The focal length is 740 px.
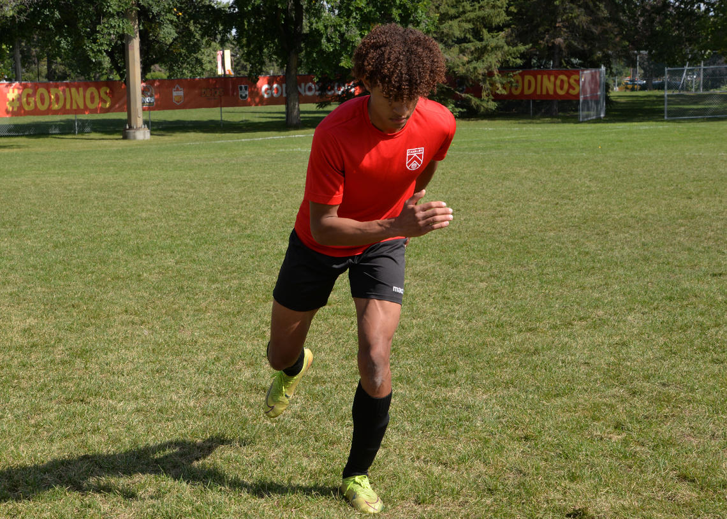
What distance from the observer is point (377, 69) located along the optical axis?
3.42 m

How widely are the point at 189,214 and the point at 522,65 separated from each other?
124 feet

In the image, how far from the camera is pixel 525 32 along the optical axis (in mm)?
43375

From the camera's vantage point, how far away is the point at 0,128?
32031 millimetres

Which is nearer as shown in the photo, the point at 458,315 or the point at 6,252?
the point at 458,315

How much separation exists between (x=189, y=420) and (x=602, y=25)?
140ft

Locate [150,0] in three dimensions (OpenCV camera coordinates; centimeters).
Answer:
(-889, -1081, 3078)

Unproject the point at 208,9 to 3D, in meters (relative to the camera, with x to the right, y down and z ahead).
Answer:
(-7.52, -12.14, 35.91)

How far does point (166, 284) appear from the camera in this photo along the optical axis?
27.4 ft

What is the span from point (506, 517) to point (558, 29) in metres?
41.7

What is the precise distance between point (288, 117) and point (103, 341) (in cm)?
3187

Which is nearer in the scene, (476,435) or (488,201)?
(476,435)

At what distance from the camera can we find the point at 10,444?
4.59m

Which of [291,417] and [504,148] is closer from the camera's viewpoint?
[291,417]

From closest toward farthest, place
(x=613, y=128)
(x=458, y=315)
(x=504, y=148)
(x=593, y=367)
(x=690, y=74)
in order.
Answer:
(x=593, y=367) < (x=458, y=315) < (x=504, y=148) < (x=613, y=128) < (x=690, y=74)

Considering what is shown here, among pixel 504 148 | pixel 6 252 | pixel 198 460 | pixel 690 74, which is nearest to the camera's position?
pixel 198 460

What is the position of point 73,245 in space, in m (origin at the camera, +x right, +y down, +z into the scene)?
(-4.05, -0.20, 10.30)

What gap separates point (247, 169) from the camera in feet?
62.3

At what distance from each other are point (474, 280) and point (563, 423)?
3.71 meters

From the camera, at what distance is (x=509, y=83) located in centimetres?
4203

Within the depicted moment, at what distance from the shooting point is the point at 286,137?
101 ft

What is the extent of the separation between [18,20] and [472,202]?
2187cm

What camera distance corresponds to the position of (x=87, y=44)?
28734 mm
